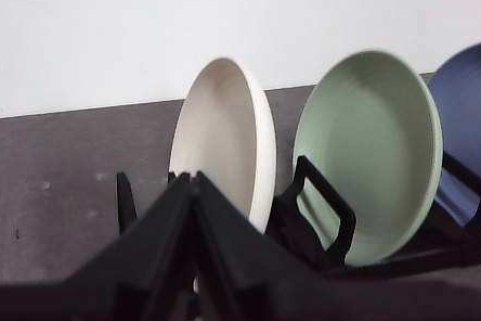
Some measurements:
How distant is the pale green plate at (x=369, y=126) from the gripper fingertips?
0.401 m
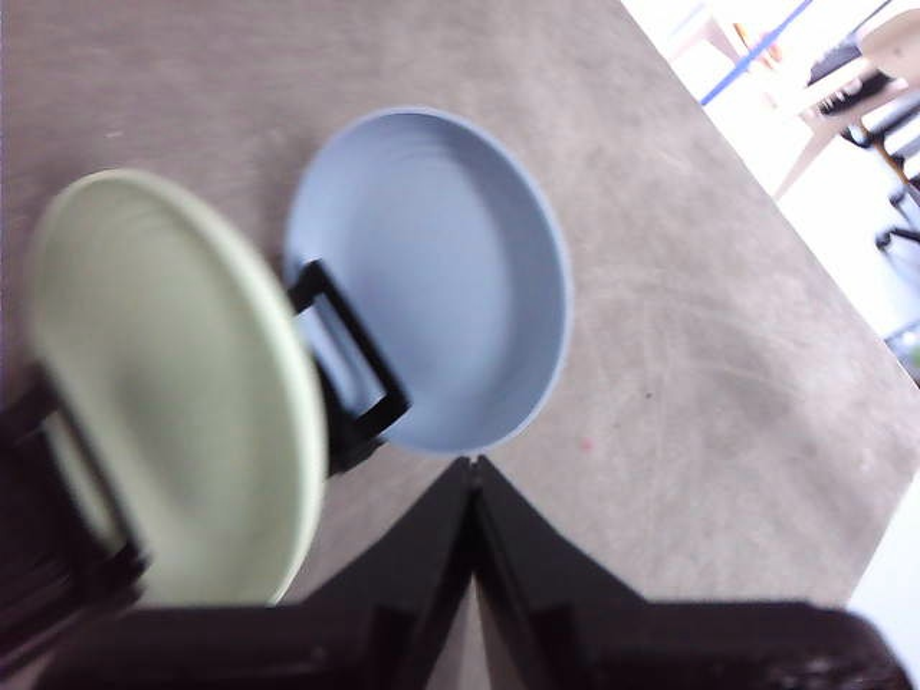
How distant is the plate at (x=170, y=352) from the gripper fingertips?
0.230 m
